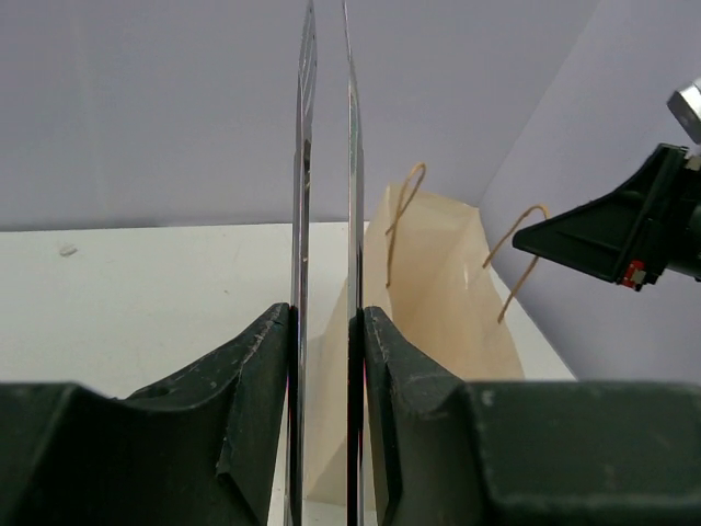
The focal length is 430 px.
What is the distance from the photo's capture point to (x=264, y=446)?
0.093m

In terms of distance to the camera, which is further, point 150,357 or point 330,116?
point 330,116

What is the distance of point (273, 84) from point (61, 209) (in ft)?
1.354

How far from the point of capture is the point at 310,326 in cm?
72.9

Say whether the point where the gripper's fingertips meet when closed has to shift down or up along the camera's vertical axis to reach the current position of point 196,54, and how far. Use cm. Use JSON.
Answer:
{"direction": "up", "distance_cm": 32.5}

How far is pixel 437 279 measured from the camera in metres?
0.582

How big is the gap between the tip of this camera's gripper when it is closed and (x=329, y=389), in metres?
0.481

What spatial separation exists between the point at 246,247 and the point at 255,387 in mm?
753

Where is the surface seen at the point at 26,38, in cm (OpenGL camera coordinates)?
(-39.6, 28.7, -53.5)

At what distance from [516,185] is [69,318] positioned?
90.0 centimetres

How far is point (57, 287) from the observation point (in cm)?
65.5

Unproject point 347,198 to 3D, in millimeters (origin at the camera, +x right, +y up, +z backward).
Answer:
(12, 146, -921)

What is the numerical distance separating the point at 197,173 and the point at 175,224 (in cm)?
12.1

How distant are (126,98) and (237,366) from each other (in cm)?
66.8

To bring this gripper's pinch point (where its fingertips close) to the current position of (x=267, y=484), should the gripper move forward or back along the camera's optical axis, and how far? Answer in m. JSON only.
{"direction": "back", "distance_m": 0.049}

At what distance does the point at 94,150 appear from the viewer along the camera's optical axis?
66.5 centimetres

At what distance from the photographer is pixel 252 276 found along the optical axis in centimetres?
77.1

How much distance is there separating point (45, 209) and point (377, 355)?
2.613 ft

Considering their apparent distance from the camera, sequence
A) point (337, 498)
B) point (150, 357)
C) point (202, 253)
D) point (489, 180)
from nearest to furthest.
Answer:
point (337, 498), point (150, 357), point (202, 253), point (489, 180)

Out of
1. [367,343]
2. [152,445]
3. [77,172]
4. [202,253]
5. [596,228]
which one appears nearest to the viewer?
[152,445]

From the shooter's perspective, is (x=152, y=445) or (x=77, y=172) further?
(x=77, y=172)

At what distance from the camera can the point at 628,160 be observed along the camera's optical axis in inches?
29.37

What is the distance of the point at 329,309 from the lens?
76.5cm

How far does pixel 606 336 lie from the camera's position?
795 millimetres

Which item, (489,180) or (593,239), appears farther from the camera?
(489,180)

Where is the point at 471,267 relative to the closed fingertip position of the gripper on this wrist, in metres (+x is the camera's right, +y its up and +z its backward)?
(0.155, 0.016, -0.350)

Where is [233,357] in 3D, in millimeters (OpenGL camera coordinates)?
(-24, -20, -97)
